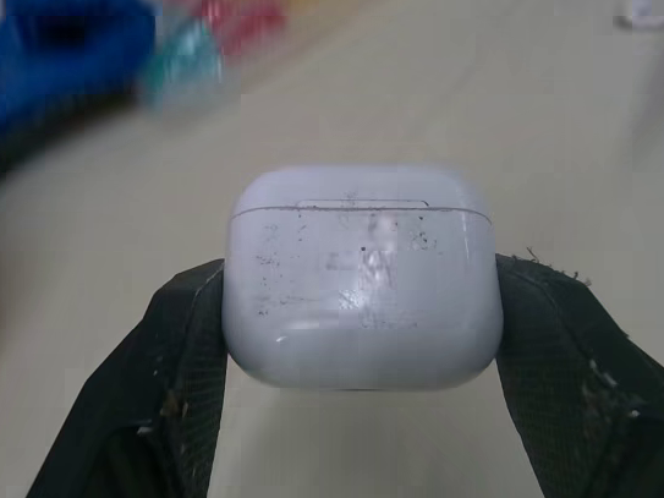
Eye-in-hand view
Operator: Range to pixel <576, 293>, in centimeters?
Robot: around 7.6 centimeters
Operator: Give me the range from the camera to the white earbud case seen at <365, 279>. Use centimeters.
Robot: around 8.2 centimeters
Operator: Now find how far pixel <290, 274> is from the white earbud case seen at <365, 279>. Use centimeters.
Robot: around 1.3 centimeters
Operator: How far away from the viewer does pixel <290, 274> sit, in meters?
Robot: around 0.084 meters
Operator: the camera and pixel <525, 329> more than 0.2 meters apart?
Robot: nope
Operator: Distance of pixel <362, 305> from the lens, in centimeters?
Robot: around 8.0 centimeters
